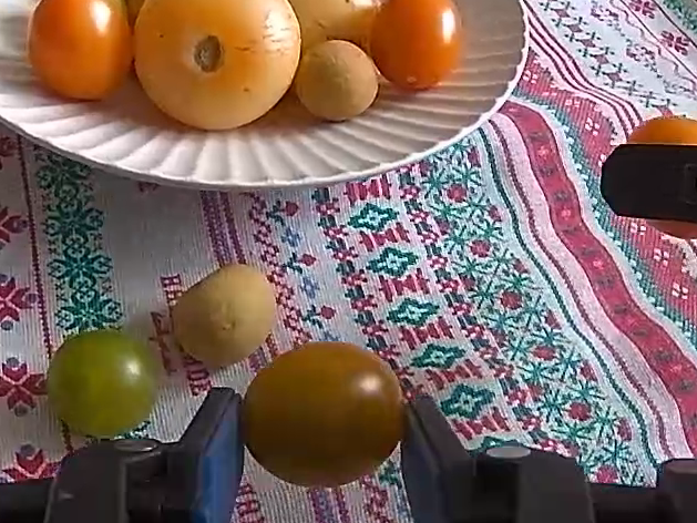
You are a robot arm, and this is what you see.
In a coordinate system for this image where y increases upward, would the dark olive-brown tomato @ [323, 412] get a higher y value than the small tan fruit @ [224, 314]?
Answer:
no
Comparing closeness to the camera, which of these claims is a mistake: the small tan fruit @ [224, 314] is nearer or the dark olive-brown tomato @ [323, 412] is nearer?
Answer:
the small tan fruit is nearer
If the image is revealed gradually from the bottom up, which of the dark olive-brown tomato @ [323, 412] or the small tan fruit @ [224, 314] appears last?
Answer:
the small tan fruit
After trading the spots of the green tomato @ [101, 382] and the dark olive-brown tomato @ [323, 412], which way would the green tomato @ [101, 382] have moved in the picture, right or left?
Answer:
right
